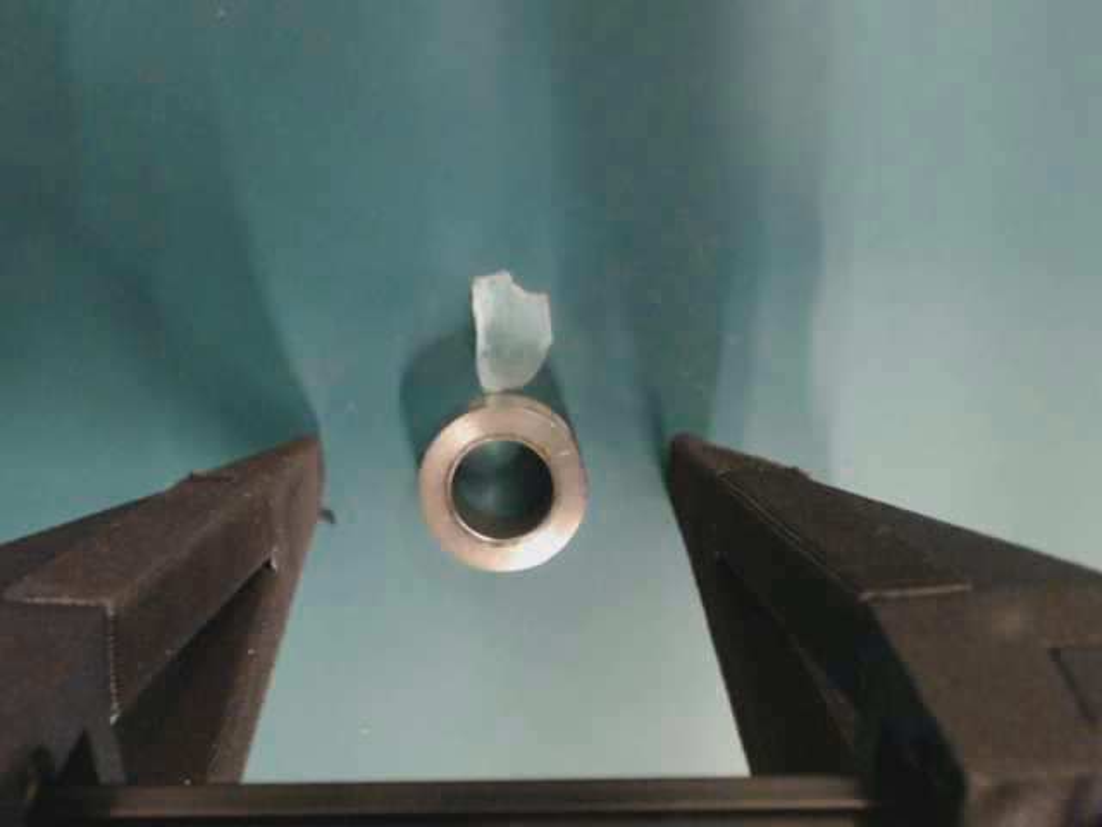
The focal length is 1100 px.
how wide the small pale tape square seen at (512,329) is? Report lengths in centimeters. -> 1.2cm.
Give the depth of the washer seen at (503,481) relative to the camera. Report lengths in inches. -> 6.8in.
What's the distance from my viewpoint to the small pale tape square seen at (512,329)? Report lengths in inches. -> 6.6in.
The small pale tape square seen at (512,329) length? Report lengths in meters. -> 0.018m.
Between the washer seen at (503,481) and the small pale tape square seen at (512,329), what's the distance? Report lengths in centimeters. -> 2.4cm.
